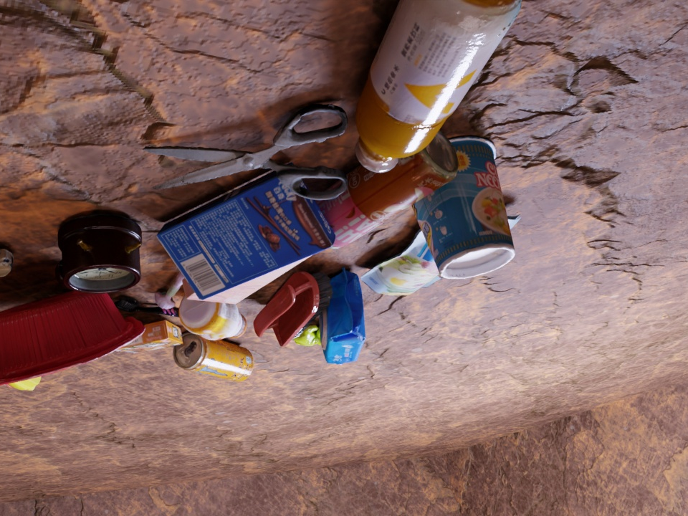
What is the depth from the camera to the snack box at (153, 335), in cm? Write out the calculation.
Opposite edges: (116, 350), (182, 337)
True span parallel to the image plane ≈ 9.1 cm
Apparent span = sqrt((182 - 116)^2 + (350 - 337)^2) = 67 px
Focal length ≈ 660 px
Depth = focal length * true span / apparent span = 660 * 9.1 / 67 = 89.6 cm
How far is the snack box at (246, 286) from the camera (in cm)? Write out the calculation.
Opposite edges: (185, 286), (306, 259)
True span parallel to the image plane ≈ 13.9 cm
Apparent span = sqrt((306 - 185)^2 + (286 - 259)^2) = 124 px
Depth = focal length * true span / apparent span = 660 * 13.9 / 124 = 74.0 cm
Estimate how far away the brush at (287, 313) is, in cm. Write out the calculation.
Opposite edges: (311, 274), (257, 335)
True span parallel to the image plane ≈ 10.6 cm
Apparent span = sqrt((311 - 257)^2 + (335 - 274)^2) = 81 px
Depth = focal length * true span / apparent span = 660 * 10.6 / 81 = 86.4 cm
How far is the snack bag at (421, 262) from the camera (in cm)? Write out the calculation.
Opposite edges: (361, 279), (520, 216)
True span parallel to the image plane ≈ 20.9 cm
Apparent span = sqrt((520 - 361)^2 + (279 - 216)^2) = 171 px
Depth = focal length * true span / apparent span = 660 * 20.9 / 171 = 80.7 cm
